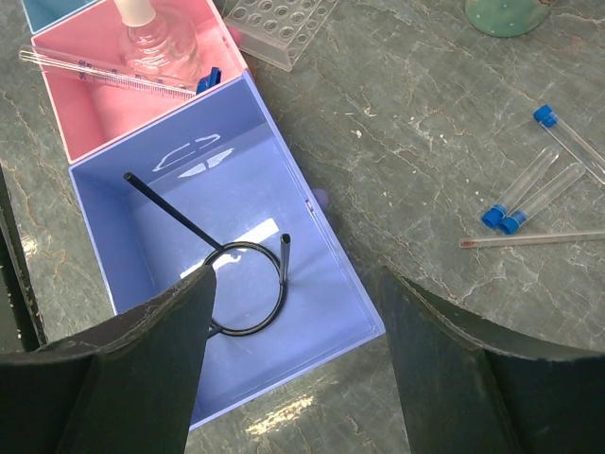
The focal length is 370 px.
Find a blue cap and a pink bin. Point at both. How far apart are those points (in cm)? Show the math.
Blue cap: at (511, 222), depth ≈ 29.4 cm
Pink bin: at (95, 113), depth ≈ 38.7 cm
Difference in the image plane ≈ 40.2 cm
Depth difference = 38.7 - 29.4 = 9.3 cm
Distance = sqrt(difference in the image plane^2 + depth difference^2) = sqrt(40.2^2 + 9.3^2) = 41.3 cm
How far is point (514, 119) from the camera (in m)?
0.326
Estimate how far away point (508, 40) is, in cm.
34.6
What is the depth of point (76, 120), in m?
0.341
